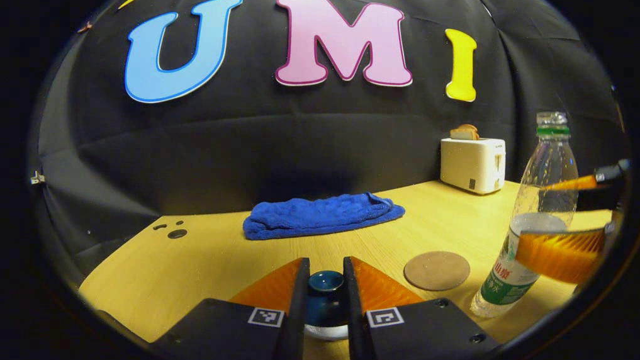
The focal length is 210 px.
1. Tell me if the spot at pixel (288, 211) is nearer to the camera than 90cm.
Yes.
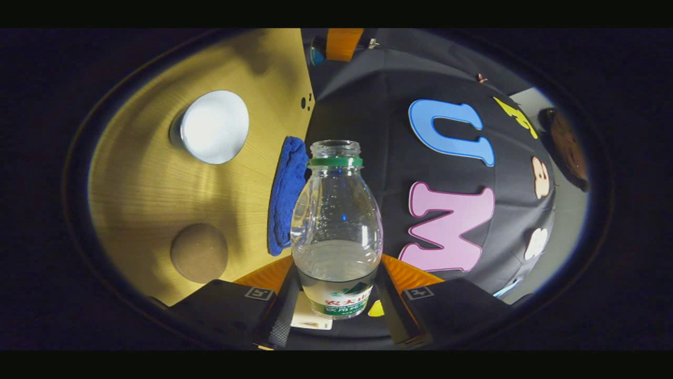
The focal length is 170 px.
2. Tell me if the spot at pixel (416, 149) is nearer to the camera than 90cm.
Yes.
